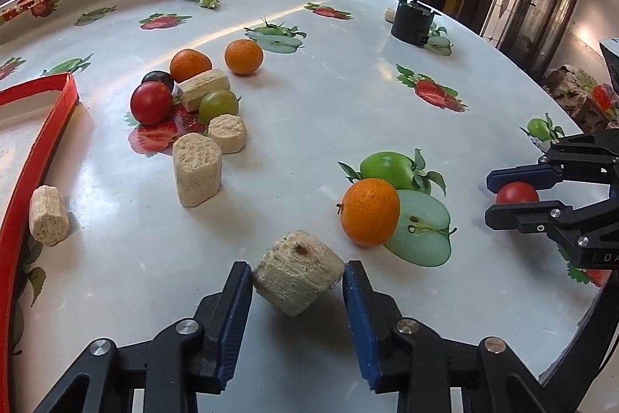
Question: Would a camera move just long enough to touch the red tomato at <150, 102> be too short to touch the pale spongy chunk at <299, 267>?
Answer: No.

Question: Sweeping across the image from its right edge, which of the red tomato at <150, 102> or the pale spongy chunk would the gripper draw level with first?
Answer: The pale spongy chunk.

Question: In an unmirrored copy of the camera image, which side of the pale spongy chunk would the red tomato at <150, 102> appear on: right or left?
Answer: Left.

Question: Using screen coordinates where y increases downward, is the dy needed to move a cursor from the pale spongy chunk to the red tomato at <150, 102> positive or negative?
Answer: Negative.

Question: If an editor dragged the two together until they overlapped, respecting occlusion by depth, which of the pale spongy chunk or the red tomato at <150, 102> would stay fully visible?
Answer: The pale spongy chunk.

